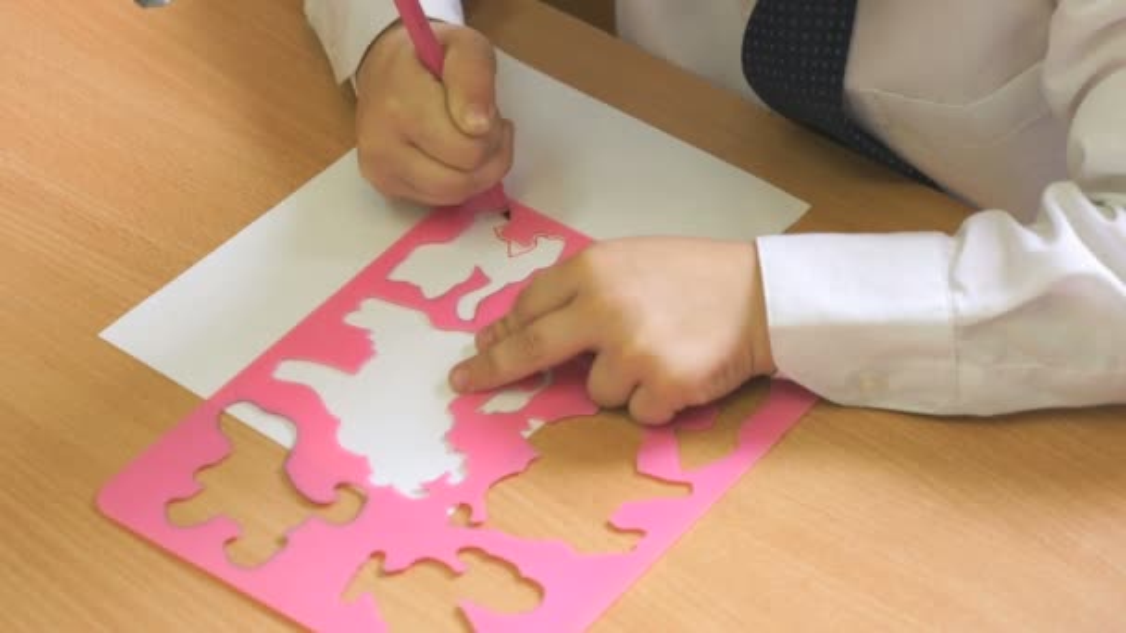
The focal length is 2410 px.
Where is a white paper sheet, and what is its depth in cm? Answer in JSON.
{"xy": [358, 226], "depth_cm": 87.8}
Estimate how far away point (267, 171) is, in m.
0.900
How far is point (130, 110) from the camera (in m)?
0.930
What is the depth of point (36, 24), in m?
0.978
